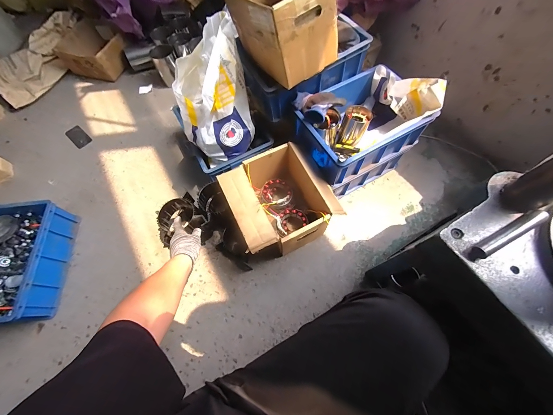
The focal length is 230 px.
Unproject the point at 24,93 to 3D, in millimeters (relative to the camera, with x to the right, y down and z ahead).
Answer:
(-1293, -584, 1206)

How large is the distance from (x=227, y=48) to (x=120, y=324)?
0.716 meters

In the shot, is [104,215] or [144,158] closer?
[104,215]

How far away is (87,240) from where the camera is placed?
35.97 inches

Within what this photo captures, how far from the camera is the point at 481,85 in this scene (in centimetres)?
90.9

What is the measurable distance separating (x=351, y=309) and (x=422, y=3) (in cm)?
121.3

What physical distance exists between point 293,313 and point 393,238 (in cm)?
46.0

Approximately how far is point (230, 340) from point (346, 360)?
536 mm

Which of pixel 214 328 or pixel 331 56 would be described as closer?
pixel 331 56

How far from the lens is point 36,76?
1246 mm

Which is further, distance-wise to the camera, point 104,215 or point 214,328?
point 104,215

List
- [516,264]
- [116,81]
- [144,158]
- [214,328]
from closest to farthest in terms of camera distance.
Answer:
[516,264], [214,328], [144,158], [116,81]

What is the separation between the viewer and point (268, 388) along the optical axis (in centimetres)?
37.0

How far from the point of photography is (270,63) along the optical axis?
2.282 feet

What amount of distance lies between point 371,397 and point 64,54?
1844mm

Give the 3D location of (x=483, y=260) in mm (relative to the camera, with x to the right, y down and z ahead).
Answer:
(369, 94, 417)

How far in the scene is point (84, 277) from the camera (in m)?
0.856

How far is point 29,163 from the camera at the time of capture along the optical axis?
1.066 metres

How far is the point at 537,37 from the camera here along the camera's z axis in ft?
2.353

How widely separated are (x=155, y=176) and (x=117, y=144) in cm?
29.9

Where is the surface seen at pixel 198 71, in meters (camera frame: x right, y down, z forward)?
(-0.242, -0.421, 0.729)

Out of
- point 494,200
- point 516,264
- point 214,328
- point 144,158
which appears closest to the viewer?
point 516,264

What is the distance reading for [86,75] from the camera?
1273 mm
